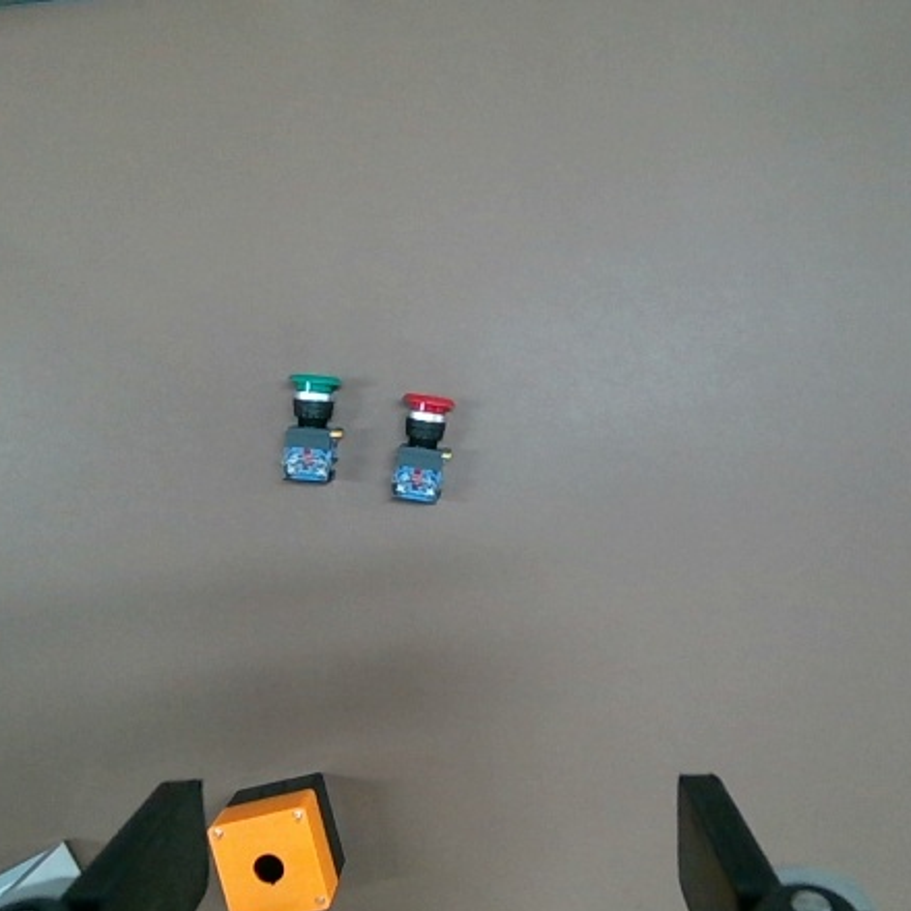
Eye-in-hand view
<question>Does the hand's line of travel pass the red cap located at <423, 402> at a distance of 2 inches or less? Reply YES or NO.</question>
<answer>NO.</answer>
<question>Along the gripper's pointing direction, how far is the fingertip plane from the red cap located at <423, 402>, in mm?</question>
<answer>428 millimeters.</answer>
